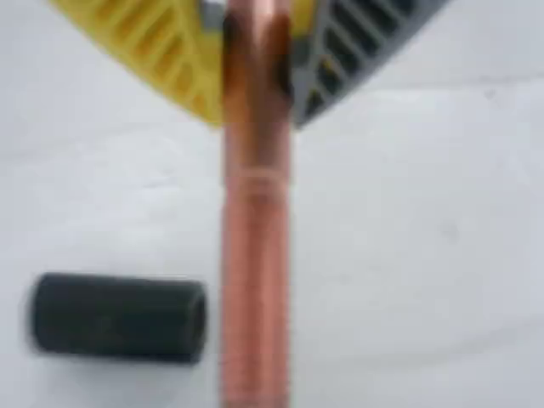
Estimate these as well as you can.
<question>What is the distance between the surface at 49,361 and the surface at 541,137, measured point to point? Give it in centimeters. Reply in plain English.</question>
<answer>The distance is about 26.4 centimetres.</answer>
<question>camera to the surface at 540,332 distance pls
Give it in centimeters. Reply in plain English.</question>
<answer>About 20.1 centimetres.</answer>
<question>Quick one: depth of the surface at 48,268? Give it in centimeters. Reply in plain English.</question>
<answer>Roughly 18.7 centimetres.</answer>
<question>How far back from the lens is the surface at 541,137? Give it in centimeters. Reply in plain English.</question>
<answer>18.4 centimetres.</answer>
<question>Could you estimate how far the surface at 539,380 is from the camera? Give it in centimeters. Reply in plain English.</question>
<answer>The camera is 20.5 centimetres from the surface at 539,380.</answer>
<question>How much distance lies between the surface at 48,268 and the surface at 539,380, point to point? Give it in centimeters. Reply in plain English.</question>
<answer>Close to 26.0 centimetres.</answer>
